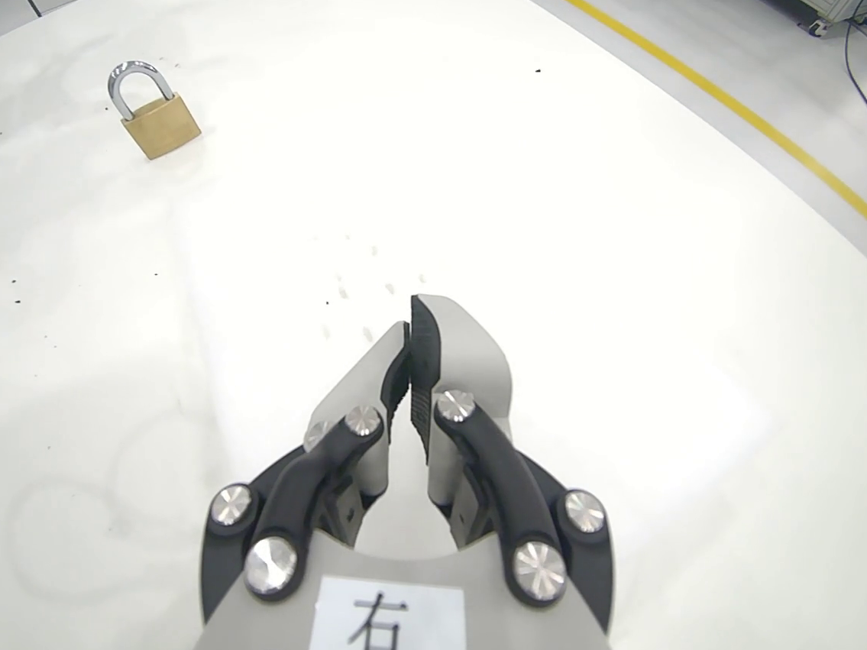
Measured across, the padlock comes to 4 cm.
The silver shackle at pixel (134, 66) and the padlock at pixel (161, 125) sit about 4 cm from each other.
